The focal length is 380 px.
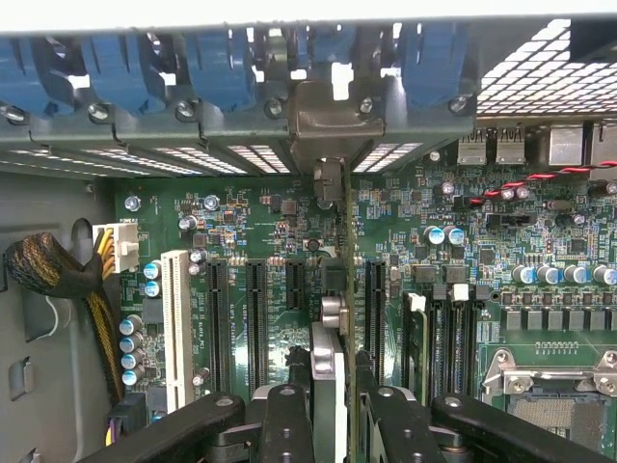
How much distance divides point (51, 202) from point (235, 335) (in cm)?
10.7

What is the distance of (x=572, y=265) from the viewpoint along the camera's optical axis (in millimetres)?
194

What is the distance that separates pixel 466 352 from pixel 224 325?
0.128 m

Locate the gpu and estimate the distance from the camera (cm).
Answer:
(328, 376), 12.7 cm

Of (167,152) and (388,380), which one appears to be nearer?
(167,152)

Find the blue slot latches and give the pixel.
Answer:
(218,64)

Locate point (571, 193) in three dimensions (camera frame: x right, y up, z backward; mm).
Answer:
(135, 22, -192)

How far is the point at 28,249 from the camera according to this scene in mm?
134

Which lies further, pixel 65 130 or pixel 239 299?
pixel 239 299

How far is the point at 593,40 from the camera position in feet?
0.204

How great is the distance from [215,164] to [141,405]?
0.141m

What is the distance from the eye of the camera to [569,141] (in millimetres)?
163

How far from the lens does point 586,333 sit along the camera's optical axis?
0.645 feet

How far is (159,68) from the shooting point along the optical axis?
8.0cm

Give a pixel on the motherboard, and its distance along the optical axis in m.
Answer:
(240, 226), 0.199 m

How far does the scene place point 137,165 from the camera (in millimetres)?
143

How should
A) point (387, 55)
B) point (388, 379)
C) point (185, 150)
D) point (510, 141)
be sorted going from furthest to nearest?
point (388, 379) → point (510, 141) → point (185, 150) → point (387, 55)

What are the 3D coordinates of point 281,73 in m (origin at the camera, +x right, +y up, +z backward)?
(-0.006, 0.036, -0.085)

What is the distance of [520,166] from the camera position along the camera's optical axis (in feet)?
0.609

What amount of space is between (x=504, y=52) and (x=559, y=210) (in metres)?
0.134
